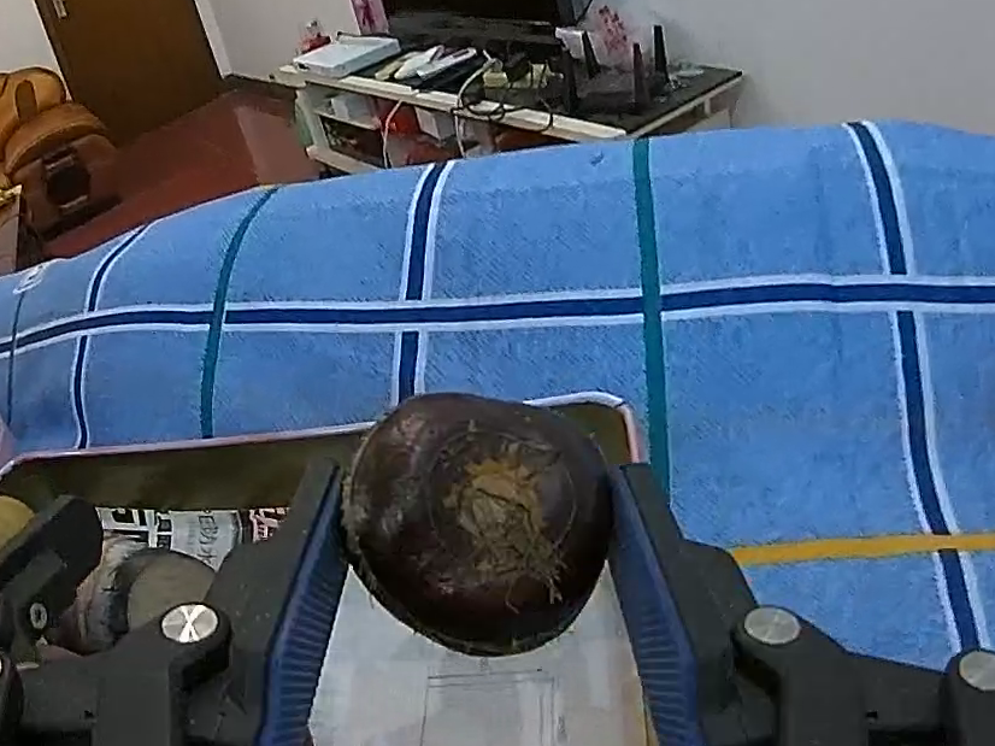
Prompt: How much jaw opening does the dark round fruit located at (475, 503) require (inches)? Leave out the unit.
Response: 1.6

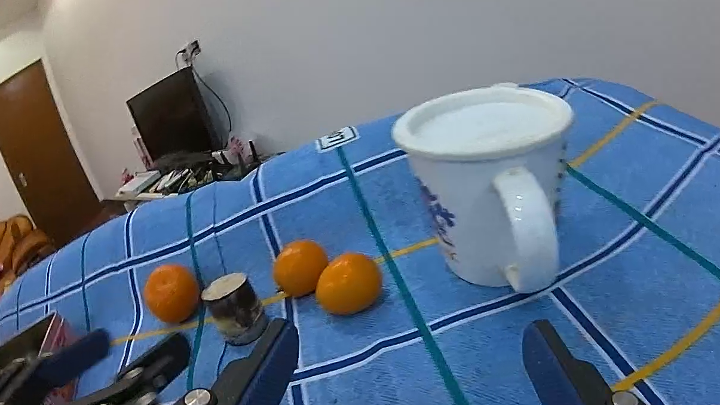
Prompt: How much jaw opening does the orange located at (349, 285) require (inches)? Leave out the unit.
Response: 1.6

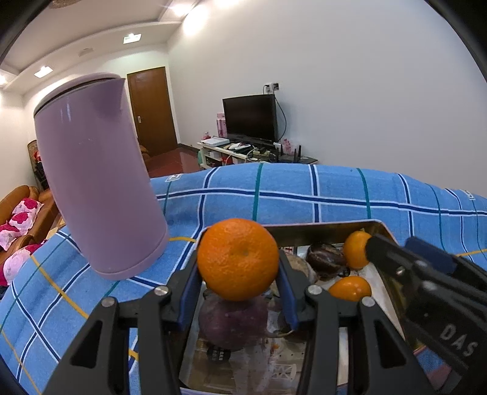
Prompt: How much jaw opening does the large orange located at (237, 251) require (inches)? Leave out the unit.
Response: 1.7

